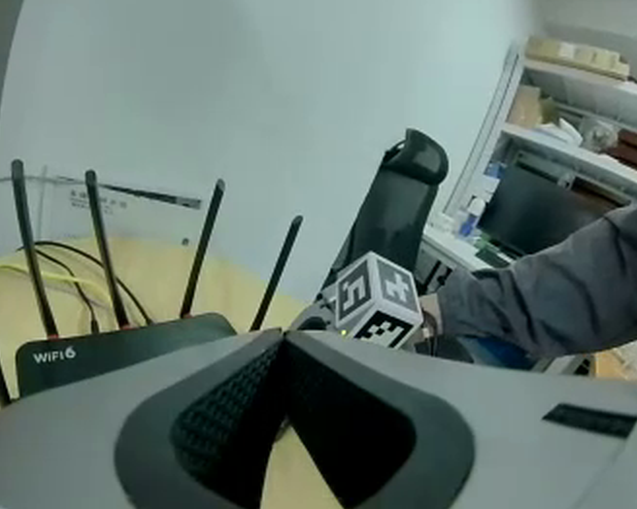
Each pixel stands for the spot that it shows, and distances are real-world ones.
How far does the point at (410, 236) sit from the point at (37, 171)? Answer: roughly 127.4 cm
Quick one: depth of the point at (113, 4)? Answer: roughly 28.3 cm
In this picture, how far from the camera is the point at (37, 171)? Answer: roughly 36.5 cm
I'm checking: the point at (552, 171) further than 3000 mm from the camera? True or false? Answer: false
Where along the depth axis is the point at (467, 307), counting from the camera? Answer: roughly 34.8 cm
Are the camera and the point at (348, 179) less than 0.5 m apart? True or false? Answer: false
